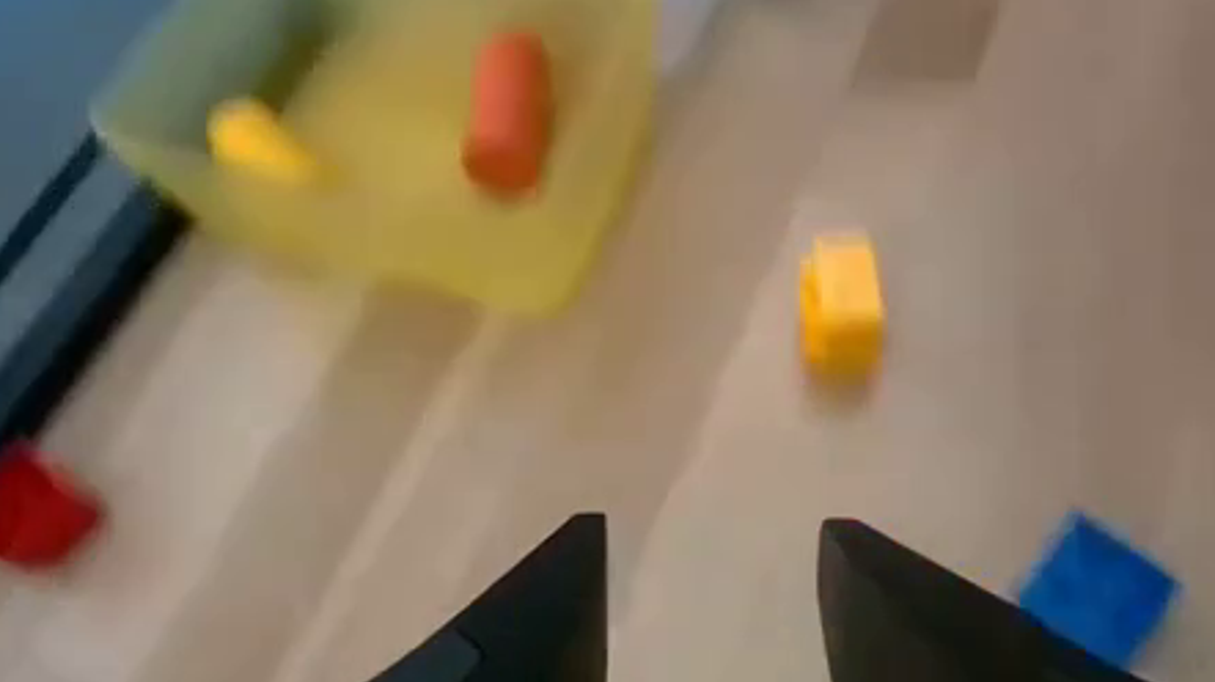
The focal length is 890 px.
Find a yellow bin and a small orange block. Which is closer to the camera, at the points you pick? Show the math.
Yellow bin: at (336, 12), depth: about 39.3 cm
Small orange block: at (837, 273), depth: about 28.3 cm
Depths: 28.3 < 39.3
Answer: small orange block
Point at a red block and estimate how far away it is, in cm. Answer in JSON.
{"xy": [26, 510], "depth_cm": 30.6}
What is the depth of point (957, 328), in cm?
30.1
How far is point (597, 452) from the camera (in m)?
0.302
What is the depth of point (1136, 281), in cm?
29.7
